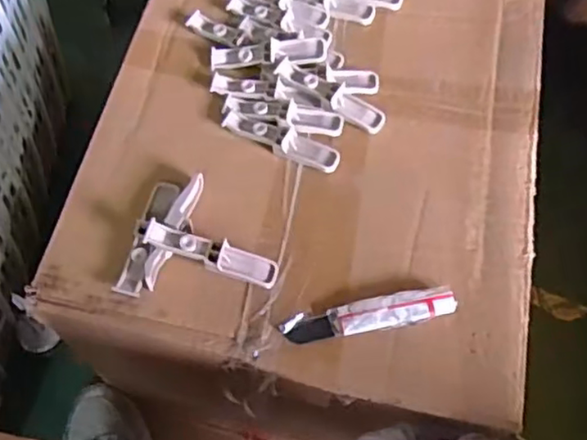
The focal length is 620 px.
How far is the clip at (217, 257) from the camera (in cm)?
44.7
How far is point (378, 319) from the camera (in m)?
0.422
